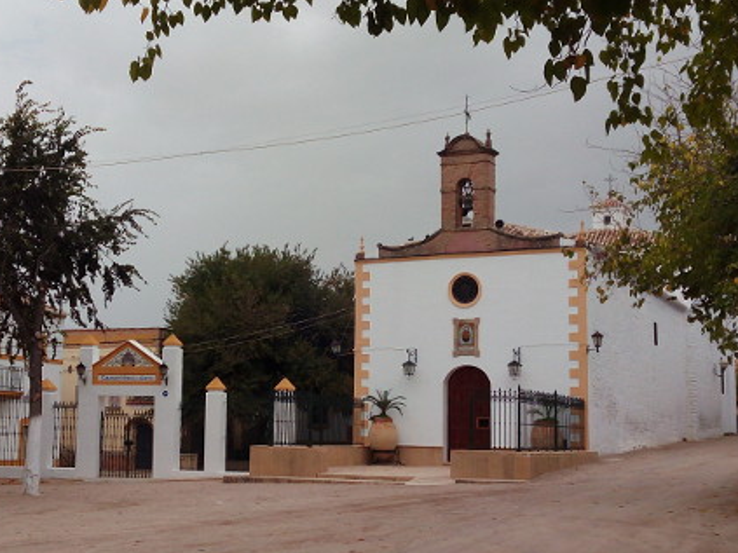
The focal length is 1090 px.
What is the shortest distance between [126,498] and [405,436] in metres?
11.5

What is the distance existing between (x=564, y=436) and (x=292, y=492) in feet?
32.6

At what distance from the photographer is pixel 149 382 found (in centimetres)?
2529

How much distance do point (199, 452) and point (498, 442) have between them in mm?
9092

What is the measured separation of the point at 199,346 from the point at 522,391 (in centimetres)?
1193

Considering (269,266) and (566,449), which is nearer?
(566,449)

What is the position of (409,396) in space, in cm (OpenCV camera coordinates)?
(113, 341, 3080)

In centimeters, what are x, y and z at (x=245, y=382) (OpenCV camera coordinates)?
(-400, 344, 3506)

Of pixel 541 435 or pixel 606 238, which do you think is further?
pixel 606 238

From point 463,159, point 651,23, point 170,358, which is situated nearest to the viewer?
point 651,23

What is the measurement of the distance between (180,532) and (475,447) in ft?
56.8

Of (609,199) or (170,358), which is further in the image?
(170,358)

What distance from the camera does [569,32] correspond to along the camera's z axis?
6825mm

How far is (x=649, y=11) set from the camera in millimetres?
7534

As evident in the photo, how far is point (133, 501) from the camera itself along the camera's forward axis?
1962cm

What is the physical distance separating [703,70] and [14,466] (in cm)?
2169

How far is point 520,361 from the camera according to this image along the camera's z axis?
30.2 meters

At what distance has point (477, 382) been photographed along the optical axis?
30.7 metres

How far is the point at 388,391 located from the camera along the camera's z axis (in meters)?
31.0

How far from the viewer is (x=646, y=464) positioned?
26.7 meters

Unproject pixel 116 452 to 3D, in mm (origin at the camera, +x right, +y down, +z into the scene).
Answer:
(-6175, 4305, 26393)

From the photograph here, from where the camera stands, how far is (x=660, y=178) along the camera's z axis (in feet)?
58.7

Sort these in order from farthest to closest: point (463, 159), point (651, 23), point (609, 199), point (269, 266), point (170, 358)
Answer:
point (269, 266) > point (463, 159) > point (170, 358) > point (609, 199) > point (651, 23)
